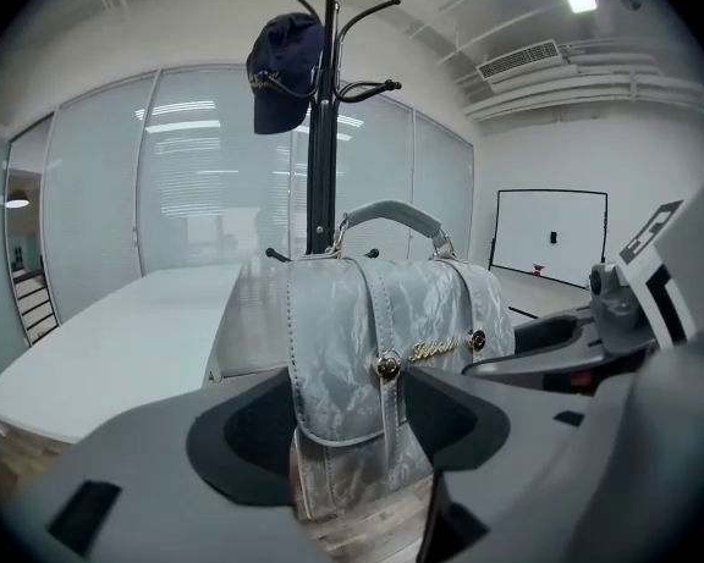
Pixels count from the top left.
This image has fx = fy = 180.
Is the point at (258,242) at a shallower depth than the handle near (389,209)? No.
Is the point at (462,359) at a shallower depth than the point at (289,175)? Yes.
Is the point at (342,290) at a shallower depth than the point at (268,379)? No.
From the viewpoint of this shot, is the point at (319,335) under 0.1 meters away? Yes.
